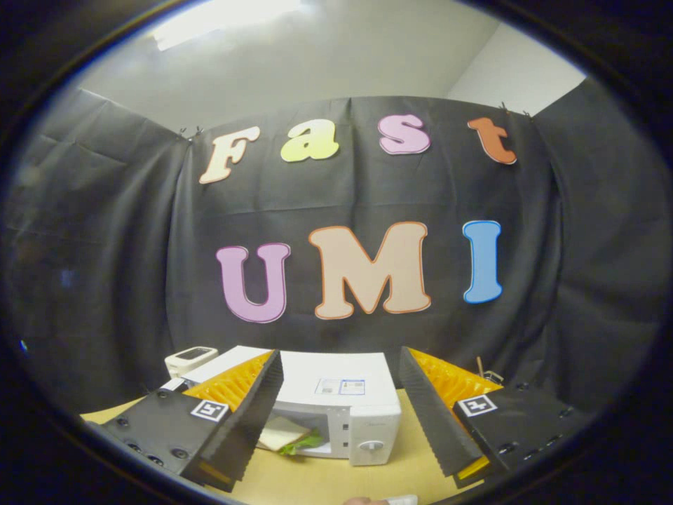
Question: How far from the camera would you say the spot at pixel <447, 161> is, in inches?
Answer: 25.2 inches, roughly.

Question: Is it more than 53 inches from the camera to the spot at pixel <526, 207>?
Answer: No.

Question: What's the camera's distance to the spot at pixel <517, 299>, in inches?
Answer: Around 22.2 inches.

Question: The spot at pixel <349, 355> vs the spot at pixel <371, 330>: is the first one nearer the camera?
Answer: Yes.

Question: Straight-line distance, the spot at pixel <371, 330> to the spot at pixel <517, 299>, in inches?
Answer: It's about 20.8 inches.

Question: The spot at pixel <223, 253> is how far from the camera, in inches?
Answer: The depth is 27.8 inches.

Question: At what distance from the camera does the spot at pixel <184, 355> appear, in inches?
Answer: Roughly 23.0 inches from the viewpoint.

